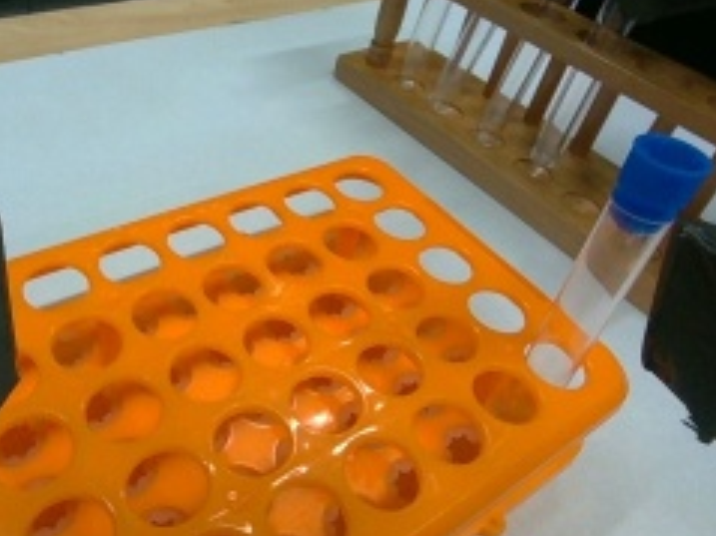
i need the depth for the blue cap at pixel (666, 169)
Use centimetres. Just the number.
13.9
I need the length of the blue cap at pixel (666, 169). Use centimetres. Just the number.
2.2
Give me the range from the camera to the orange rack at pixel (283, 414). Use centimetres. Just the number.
16.1
